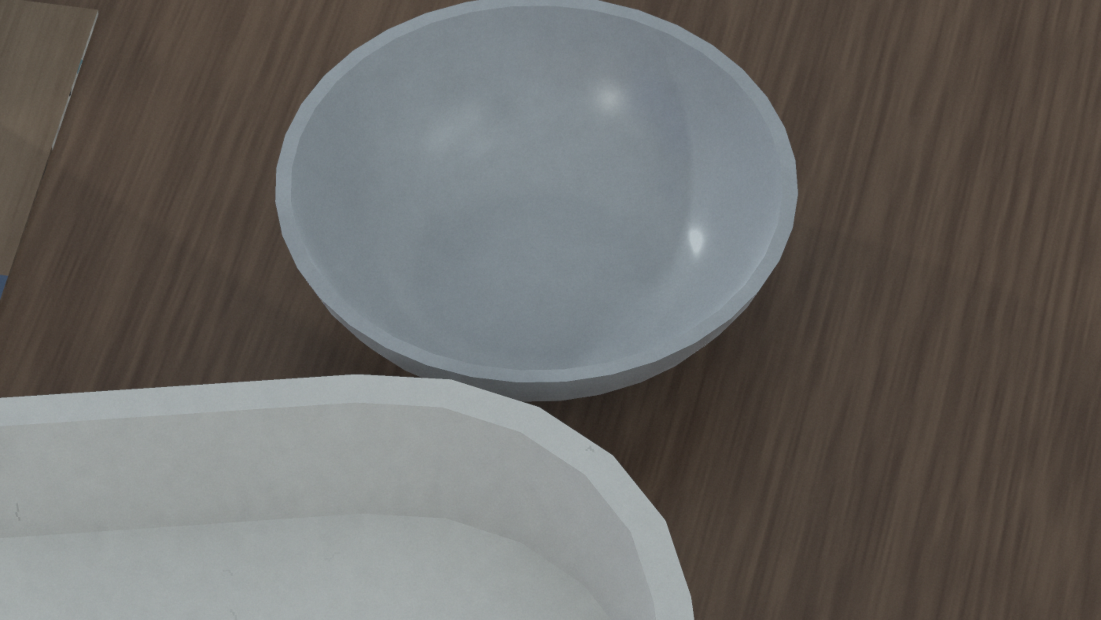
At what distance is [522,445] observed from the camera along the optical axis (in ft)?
2.480

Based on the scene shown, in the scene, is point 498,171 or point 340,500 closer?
point 340,500

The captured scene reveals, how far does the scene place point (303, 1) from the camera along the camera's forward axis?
87.8 centimetres

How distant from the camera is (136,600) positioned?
0.770 m

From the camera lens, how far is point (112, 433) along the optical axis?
0.759 meters

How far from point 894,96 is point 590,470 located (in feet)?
0.489

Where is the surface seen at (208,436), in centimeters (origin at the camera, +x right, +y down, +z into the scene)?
(-6.3, 2.3, 76.2)

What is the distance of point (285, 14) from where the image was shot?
87.5cm

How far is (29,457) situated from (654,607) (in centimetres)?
12.2

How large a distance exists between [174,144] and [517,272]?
8.1cm

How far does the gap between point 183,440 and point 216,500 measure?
19 millimetres

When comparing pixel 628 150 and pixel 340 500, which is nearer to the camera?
pixel 340 500

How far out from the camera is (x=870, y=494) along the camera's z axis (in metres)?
0.792

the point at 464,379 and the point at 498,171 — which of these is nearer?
the point at 464,379

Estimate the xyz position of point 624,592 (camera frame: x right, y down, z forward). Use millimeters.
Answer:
(14, 52, 754)

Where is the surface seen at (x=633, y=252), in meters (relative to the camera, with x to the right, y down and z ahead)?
(0.017, -0.011, 0.826)

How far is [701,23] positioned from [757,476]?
122 mm

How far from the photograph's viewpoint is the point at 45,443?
0.759 m

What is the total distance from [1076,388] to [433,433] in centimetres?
13.3

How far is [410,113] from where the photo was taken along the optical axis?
83.4cm

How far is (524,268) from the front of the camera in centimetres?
82.4
